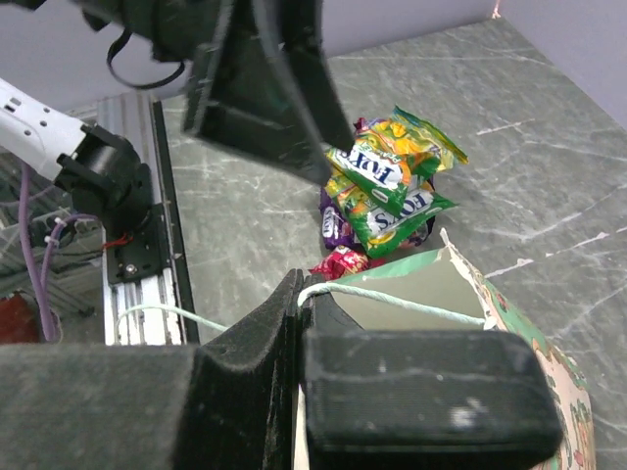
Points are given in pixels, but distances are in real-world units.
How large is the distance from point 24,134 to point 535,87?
0.75 meters

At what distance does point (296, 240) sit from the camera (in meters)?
0.53

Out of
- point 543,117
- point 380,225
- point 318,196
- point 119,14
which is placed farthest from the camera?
point 543,117

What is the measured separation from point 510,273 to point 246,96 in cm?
41.6

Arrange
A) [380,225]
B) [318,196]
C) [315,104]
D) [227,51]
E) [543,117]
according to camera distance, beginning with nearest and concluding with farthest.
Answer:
[227,51]
[315,104]
[380,225]
[318,196]
[543,117]

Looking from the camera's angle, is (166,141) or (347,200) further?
(166,141)

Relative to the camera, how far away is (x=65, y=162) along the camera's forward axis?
0.41 meters

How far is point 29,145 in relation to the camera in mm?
394

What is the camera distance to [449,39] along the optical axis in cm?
75.0

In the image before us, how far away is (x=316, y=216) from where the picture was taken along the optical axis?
1.794ft

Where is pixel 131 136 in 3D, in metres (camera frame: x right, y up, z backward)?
(-0.319, 0.162, -0.645)

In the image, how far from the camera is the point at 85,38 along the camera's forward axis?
1.989ft

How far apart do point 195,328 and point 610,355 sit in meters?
0.48

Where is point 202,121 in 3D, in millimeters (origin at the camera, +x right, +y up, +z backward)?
(-65, 60, -210)

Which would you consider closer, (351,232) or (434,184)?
(351,232)

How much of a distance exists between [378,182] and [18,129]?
38.4 centimetres

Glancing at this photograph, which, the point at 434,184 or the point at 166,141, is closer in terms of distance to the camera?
the point at 434,184

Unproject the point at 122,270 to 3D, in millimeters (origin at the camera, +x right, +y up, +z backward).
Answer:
(-260, -50, -502)

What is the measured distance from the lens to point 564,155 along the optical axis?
584 mm

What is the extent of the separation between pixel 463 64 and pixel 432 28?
14.7 centimetres

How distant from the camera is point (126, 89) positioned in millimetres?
699

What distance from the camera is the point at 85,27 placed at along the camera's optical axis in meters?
0.59

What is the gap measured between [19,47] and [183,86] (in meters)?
0.25
